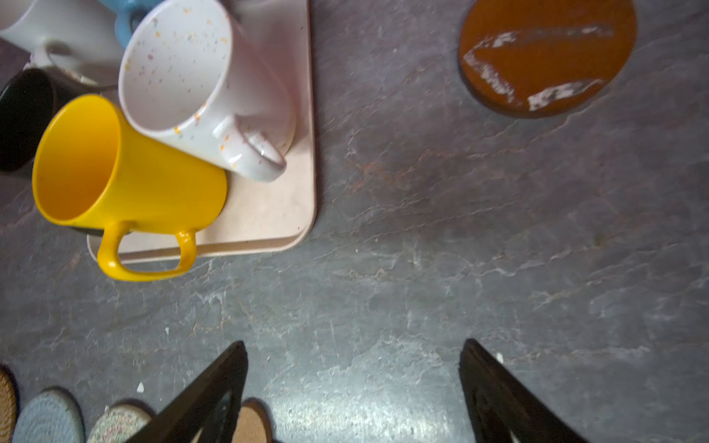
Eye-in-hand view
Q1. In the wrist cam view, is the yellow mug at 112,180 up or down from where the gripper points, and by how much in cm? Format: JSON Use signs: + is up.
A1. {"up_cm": 3.9}

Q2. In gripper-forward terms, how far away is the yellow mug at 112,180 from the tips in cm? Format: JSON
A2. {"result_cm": 7.9}

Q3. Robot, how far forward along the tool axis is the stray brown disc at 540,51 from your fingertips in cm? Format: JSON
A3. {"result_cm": 14.7}

